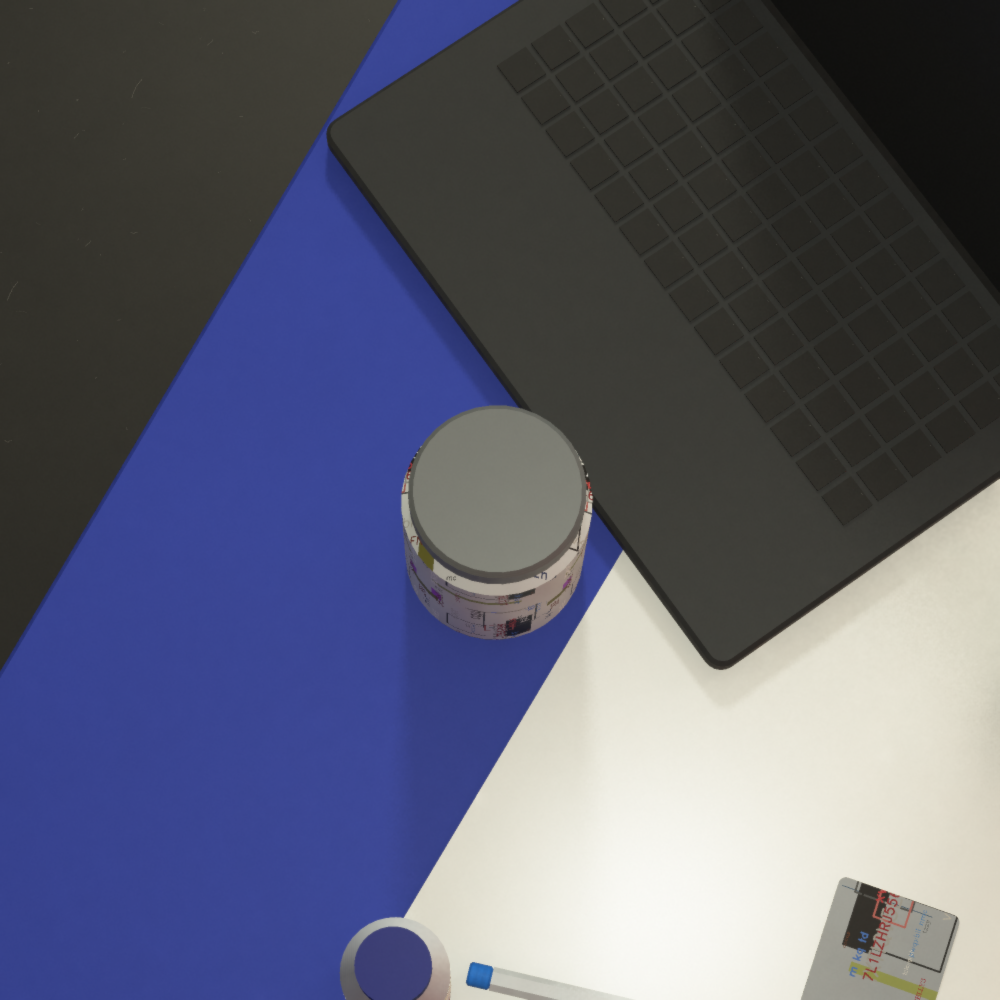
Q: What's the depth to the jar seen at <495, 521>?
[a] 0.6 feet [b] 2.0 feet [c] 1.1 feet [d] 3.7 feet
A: [d] 3.7 feet
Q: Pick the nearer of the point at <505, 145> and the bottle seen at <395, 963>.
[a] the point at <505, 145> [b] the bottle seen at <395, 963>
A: [b] the bottle seen at <395, 963>
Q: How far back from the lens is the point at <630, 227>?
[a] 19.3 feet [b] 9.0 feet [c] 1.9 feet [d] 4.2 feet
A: [d] 4.2 feet
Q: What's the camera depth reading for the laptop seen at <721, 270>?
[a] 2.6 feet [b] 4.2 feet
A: [b] 4.2 feet
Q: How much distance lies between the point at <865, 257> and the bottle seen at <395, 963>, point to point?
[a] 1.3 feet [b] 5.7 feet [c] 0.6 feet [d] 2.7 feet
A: [a] 1.3 feet
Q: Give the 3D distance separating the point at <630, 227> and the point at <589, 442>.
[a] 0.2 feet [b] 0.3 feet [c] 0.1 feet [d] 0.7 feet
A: [b] 0.3 feet
